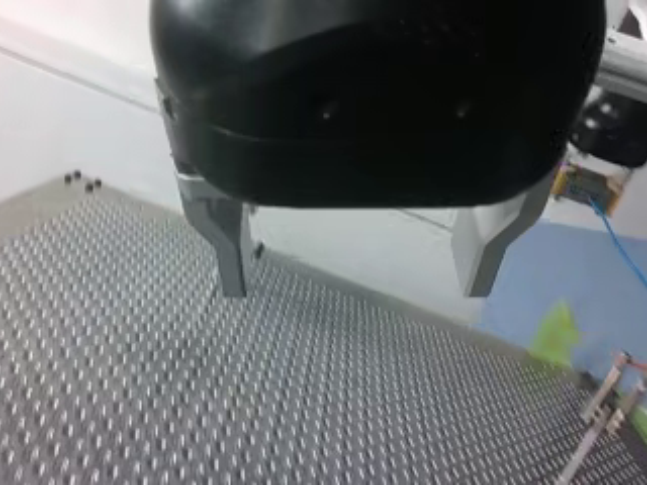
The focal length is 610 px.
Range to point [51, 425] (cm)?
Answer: 40.8 cm
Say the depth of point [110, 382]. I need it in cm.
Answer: 47.2 cm
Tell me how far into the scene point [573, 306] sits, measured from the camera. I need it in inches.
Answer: 44.9 in
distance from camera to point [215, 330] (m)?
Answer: 0.609 m
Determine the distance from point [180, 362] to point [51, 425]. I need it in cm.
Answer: 14.0 cm
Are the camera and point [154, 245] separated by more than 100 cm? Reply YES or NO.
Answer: NO
